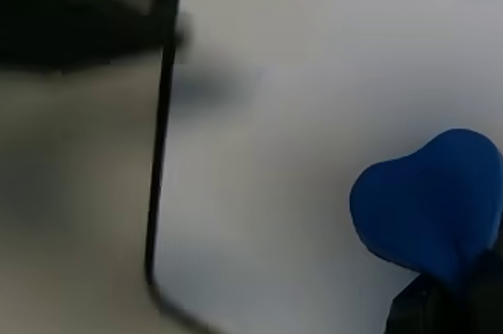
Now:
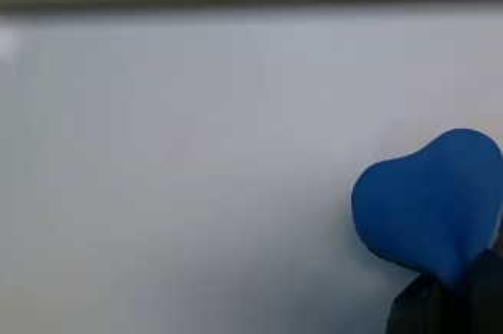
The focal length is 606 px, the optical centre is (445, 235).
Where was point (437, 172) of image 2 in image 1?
moved
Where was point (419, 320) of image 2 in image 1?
on the gripper
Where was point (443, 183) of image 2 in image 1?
moved
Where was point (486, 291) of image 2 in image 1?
on the gripper
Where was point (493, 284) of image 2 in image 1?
on the gripper
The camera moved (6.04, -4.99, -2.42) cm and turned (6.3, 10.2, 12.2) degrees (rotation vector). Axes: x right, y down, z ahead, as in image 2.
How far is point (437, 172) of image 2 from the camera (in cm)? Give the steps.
Same point in image 1: it moved, so can't triangulate
Estimated depth ~ 13.4 cm
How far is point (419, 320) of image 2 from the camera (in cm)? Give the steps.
Same point in image 1: it moves with the camera, so can't triangulate
Estimated depth ~ 10.4 cm
